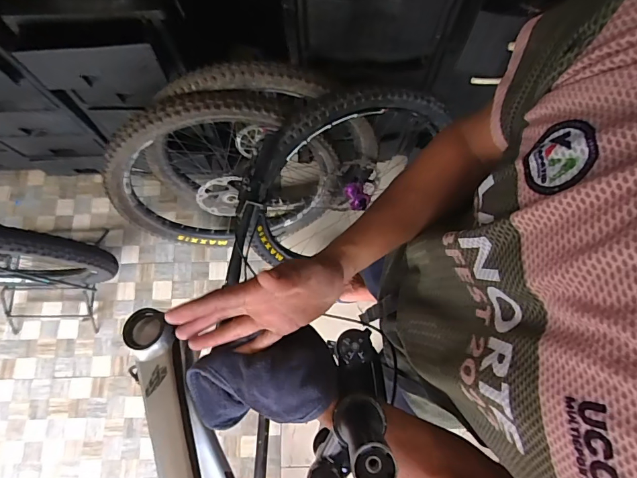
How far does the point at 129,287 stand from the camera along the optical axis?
59.15 inches

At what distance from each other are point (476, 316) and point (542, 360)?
3.85 inches

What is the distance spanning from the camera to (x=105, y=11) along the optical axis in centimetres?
90.8

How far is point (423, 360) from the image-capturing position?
0.417m

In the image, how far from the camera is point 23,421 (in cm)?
139.8

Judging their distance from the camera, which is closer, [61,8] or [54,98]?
[61,8]

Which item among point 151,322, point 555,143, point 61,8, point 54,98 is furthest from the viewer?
point 54,98

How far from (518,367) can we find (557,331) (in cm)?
3.9

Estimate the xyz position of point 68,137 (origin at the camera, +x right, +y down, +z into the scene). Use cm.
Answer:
(-82.6, -33.4, 135.1)

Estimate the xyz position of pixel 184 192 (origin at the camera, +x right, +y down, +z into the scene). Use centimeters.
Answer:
(-44.3, -15.4, 134.5)

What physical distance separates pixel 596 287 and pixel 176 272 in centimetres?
147.0

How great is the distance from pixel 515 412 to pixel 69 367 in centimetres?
158.8

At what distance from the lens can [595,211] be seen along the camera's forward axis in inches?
8.62

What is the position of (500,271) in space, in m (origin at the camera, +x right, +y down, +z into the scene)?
(0.128, 0.023, 0.288)

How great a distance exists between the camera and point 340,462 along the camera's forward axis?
1.425 feet

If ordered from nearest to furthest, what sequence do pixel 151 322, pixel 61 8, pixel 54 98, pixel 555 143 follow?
pixel 555 143 → pixel 151 322 → pixel 61 8 → pixel 54 98

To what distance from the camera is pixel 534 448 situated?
0.848 ft

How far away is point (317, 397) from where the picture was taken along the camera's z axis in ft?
1.439

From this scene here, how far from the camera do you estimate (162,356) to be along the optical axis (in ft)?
1.538

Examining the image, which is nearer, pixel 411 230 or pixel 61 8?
pixel 411 230

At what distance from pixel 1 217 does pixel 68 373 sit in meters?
0.681

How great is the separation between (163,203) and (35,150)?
45.3 cm

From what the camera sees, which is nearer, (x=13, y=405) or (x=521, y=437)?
(x=521, y=437)
